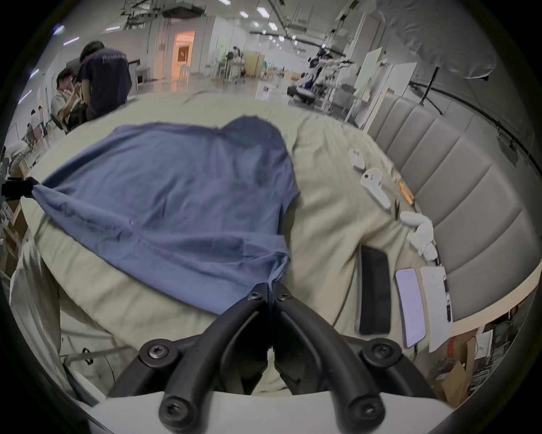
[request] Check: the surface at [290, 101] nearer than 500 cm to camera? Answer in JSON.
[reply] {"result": true}
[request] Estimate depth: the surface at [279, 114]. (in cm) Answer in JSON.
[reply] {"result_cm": 62.3}
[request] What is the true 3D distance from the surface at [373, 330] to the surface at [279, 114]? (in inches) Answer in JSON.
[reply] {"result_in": 30.8}
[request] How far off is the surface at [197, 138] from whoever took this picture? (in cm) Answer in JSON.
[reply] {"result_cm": 35.8}
